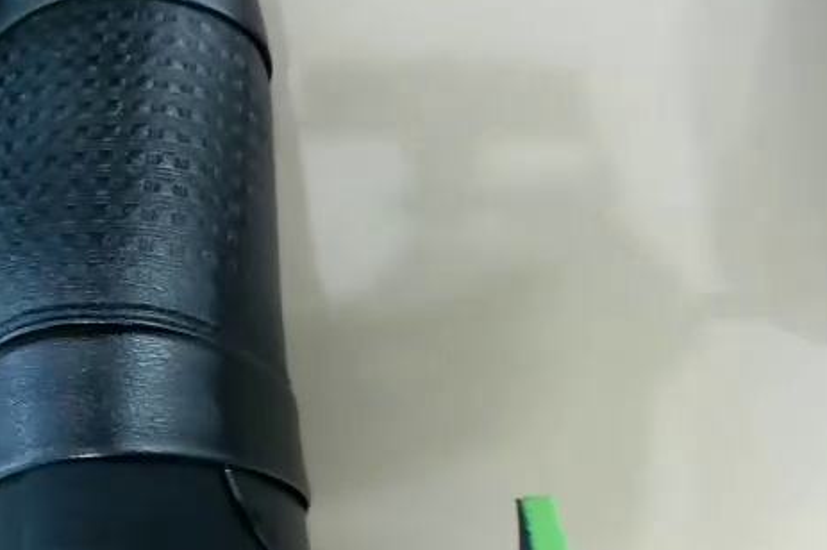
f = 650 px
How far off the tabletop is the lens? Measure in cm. 17.9 centimetres.
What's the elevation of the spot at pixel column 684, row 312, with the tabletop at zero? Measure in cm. 0.0 centimetres.
